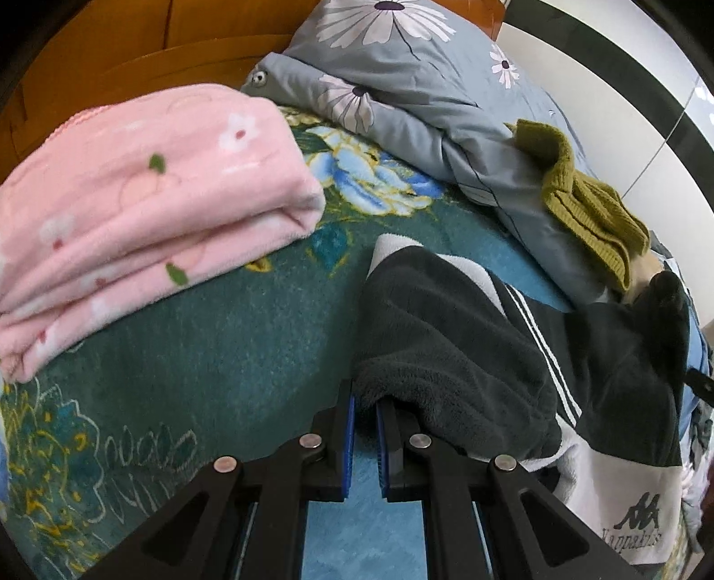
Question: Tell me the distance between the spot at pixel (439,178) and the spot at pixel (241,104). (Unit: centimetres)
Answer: ~24.7cm.

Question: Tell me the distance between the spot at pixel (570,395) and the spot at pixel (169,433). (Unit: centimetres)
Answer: ~29.8cm.

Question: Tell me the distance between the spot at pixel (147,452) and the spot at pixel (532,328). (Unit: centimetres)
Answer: ~28.9cm.

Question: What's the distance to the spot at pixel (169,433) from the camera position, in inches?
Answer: ~4.2in.

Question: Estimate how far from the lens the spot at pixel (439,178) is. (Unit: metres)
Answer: ~0.321m.

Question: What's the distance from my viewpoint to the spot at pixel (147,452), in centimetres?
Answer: ~9.6cm.

